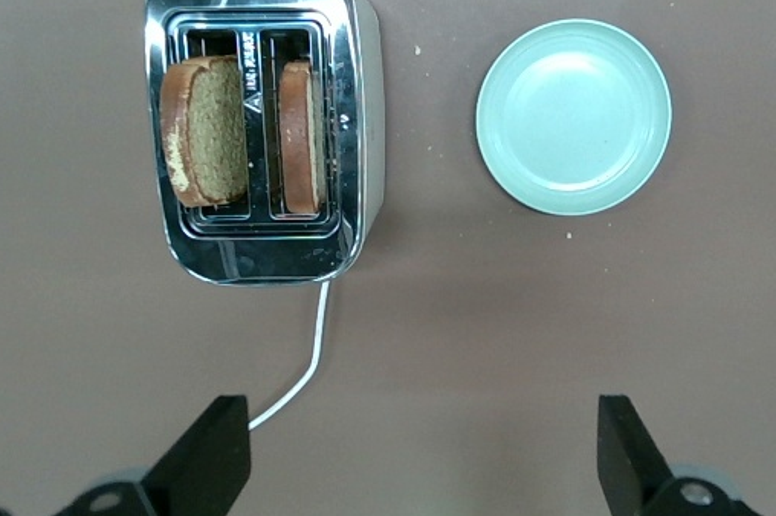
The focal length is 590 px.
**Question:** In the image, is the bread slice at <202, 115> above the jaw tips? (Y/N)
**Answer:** Y.

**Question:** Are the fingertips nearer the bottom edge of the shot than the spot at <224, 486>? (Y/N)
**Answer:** N.

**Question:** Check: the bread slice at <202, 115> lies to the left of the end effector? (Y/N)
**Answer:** Y

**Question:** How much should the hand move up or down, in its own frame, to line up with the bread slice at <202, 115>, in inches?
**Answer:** Roughly 3.5 inches up.

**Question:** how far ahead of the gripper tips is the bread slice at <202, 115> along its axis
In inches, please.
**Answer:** Something like 9.7 inches.

